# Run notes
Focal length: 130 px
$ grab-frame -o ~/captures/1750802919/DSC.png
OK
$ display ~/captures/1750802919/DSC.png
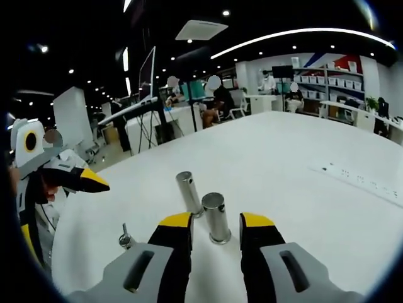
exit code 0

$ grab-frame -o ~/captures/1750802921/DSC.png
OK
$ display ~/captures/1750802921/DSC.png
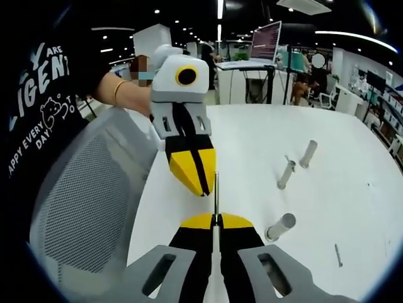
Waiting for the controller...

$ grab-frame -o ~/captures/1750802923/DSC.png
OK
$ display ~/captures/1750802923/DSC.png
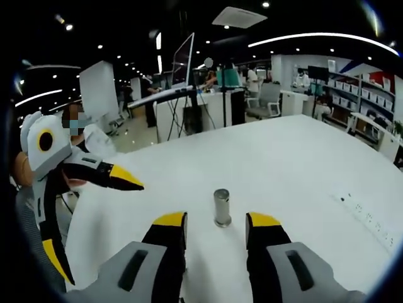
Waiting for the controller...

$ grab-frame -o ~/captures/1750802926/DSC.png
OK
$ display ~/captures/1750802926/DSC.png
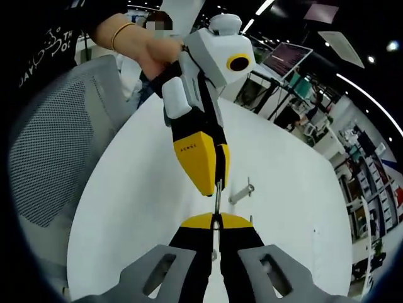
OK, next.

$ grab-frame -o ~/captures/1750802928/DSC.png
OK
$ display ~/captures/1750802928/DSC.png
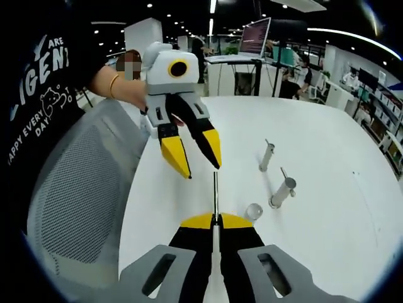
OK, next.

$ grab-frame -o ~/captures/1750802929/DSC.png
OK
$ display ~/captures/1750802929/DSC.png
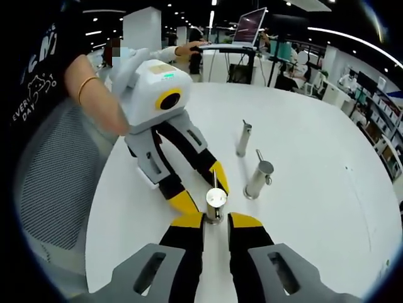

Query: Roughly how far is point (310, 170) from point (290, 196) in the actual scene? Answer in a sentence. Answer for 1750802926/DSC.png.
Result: From point (310, 170) to point (290, 196) it is 0.27 m.
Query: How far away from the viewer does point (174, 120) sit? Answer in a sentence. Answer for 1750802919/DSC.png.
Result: The distance from the camera to point (174, 120) is 1.94 m.
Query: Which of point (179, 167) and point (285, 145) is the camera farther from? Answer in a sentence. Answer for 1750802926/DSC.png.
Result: Between point (179, 167) and point (285, 145), the greater distance from the camera belongs to point (285, 145).
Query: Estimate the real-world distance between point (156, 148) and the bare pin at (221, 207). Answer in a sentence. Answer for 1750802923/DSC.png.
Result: The direct distance between point (156, 148) and the bare pin at (221, 207) works out to 0.35 m.
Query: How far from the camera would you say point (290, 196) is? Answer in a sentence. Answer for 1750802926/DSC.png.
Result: Relative to the camera, point (290, 196) sits at a depth of 0.32 m.
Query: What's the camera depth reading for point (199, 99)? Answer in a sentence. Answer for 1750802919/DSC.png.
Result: Point (199, 99) appears at a camera distance of 1.64 m.
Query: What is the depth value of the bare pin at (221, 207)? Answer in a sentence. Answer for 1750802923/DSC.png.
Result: Relative to the camera, the bare pin at (221, 207) sits at a depth of 0.16 m.
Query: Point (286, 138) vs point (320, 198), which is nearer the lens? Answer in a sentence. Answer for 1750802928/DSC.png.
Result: In the depth comparison of point (286, 138) and point (320, 198), the closer one is point (320, 198).
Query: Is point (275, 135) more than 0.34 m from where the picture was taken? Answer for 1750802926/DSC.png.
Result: Yes.
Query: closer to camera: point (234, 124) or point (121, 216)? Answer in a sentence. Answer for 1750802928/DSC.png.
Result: Out of point (234, 124) and point (121, 216), closest to the camera is point (121, 216).
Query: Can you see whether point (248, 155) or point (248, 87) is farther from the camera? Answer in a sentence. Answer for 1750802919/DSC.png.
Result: Out of point (248, 155) and point (248, 87), the one further from the camera is point (248, 87).
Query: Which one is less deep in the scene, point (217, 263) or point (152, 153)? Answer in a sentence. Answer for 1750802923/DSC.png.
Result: Between point (217, 263) and point (152, 153), the one closer to the camera is point (217, 263).
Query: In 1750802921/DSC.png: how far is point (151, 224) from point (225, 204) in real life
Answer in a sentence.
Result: The Euclidean distance from point (225, 204) to point (151, 224) measures 0.13 m.
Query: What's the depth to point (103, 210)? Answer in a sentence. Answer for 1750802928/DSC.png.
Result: Along the camera's viewing axis, point (103, 210) is 0.20 m out.
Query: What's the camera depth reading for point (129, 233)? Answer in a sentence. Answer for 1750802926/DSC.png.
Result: Looking through the camera, point (129, 233) is about 0.15 m away.
